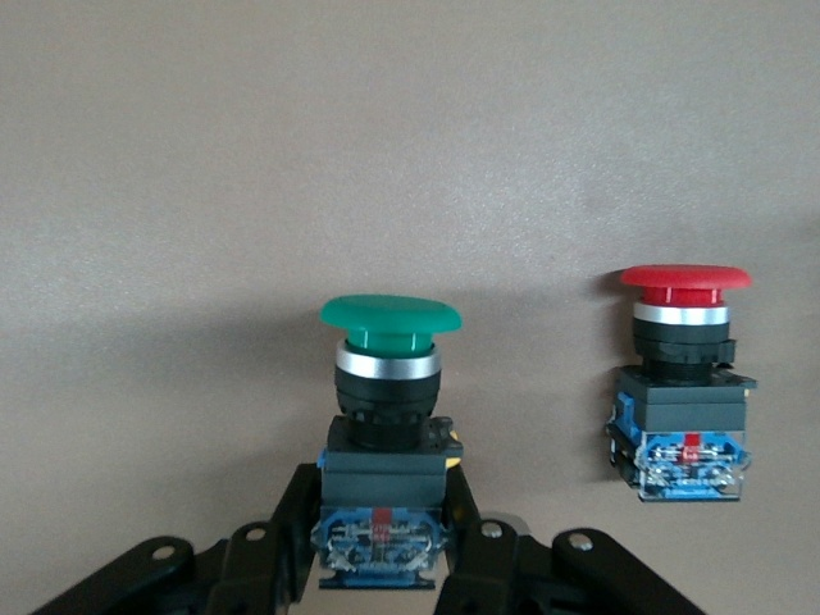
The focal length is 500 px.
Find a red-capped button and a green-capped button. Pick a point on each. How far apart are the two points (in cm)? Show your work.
Red-capped button: pixel (670, 285), depth ≈ 15.4 cm
Green-capped button: pixel (388, 326), depth ≈ 12.9 cm
Offset in the image plane ≈ 8.8 cm
Depth offset = 15.4 − 12.9 = 2.5 cm
Distance = √(offset in the image plane² + depth offset²) = √(8.8² + 2.5²) = 9.1 cm
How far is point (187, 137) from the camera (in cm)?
18.1
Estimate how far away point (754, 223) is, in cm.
17.9
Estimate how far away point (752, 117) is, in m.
0.17
